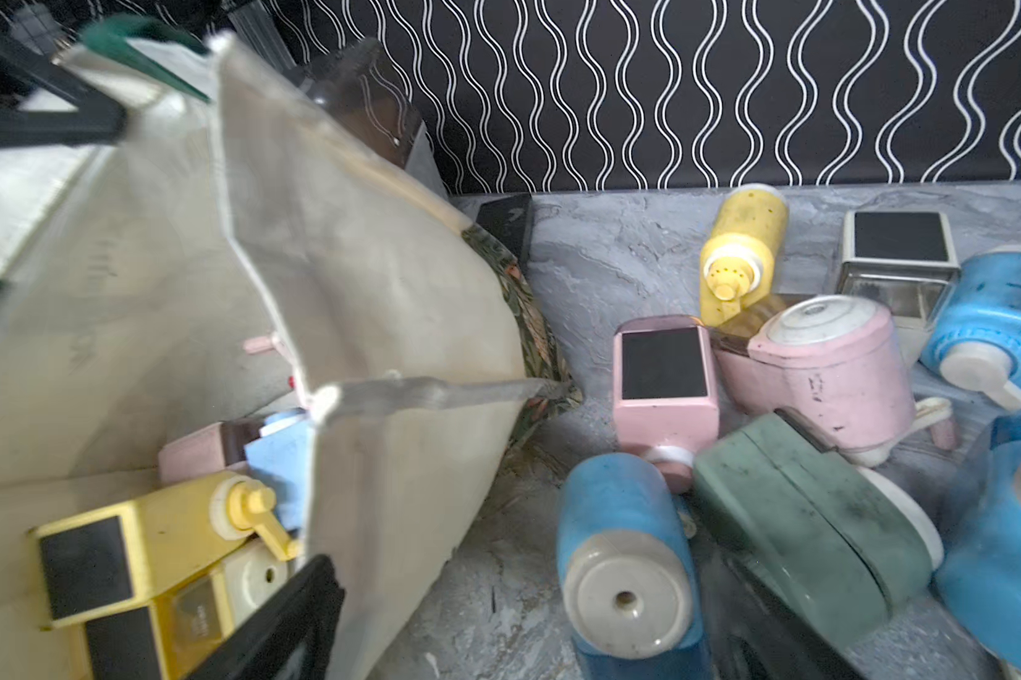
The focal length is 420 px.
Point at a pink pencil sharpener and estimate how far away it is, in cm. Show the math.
Position in the image: (664, 370)
Edge pixels: (614, 404), (718, 404)
Apparent size = 718 - 614 = 104 px
Actual size: about 5.2 cm
Distance = focal length * actual size / apparent size = 420 * 5.2 / 104 = 21.0 cm
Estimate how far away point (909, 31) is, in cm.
34.4
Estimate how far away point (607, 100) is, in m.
0.493
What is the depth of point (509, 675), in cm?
22.3
